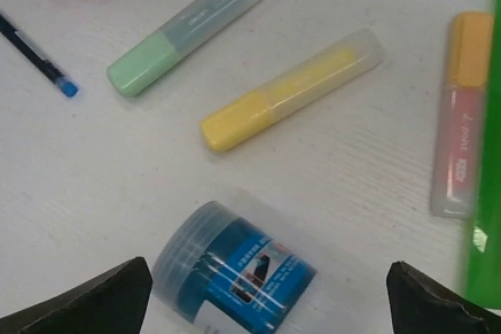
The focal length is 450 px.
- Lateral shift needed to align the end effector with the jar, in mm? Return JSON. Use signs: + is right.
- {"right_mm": -19}
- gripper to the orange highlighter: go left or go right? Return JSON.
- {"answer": "right"}
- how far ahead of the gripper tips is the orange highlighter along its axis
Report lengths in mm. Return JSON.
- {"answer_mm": 128}
